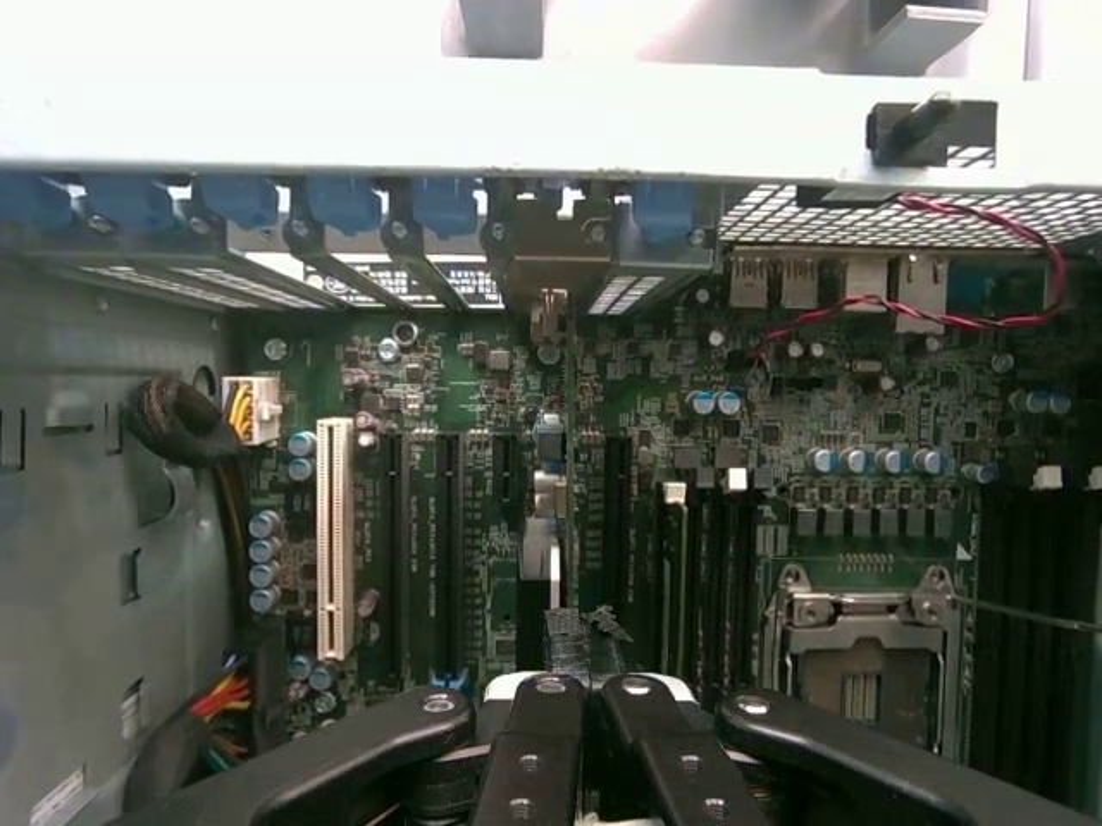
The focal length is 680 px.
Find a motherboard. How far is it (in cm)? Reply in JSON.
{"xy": [760, 508], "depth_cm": 25.0}
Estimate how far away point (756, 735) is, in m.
0.10
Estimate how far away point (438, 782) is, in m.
0.09
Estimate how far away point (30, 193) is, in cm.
12.8
